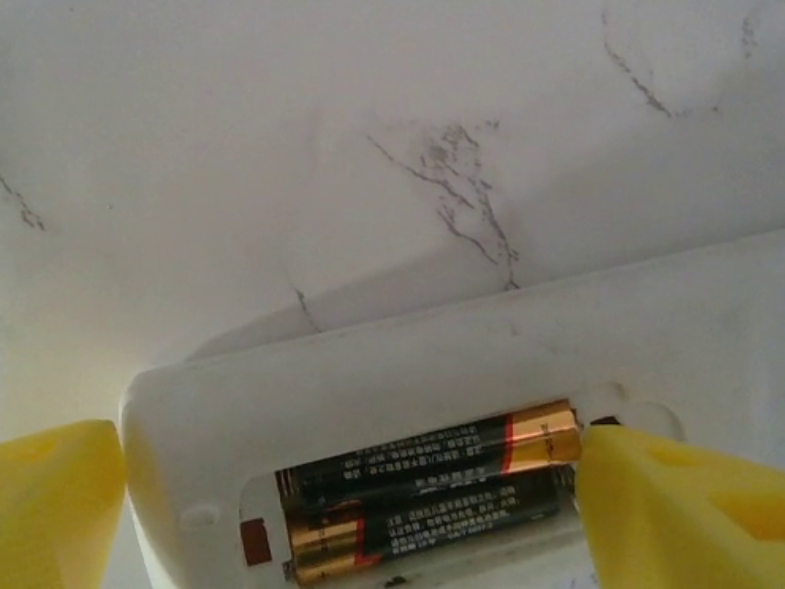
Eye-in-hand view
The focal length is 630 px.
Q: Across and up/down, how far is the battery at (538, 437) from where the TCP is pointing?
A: right by 1.1 inches, up by 0.0 inches
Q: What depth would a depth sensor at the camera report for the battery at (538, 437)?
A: 3.7 inches
